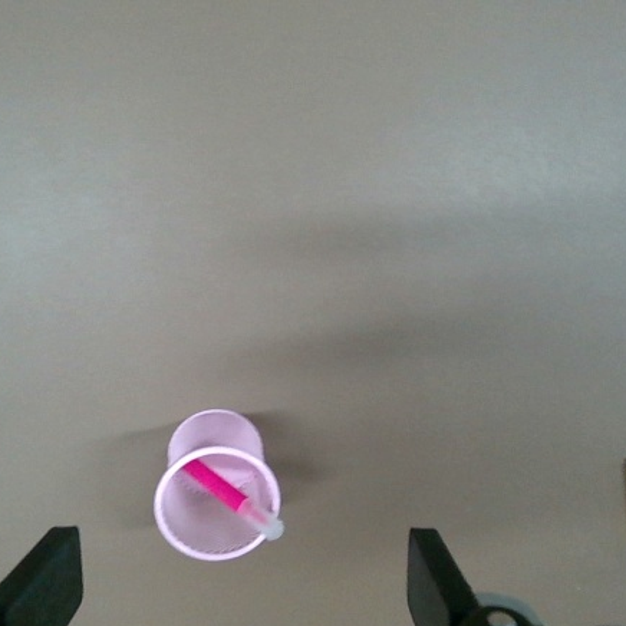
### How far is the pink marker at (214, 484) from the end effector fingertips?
10.9in

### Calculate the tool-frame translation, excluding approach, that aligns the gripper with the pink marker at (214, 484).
1.7in left, 2.6in down

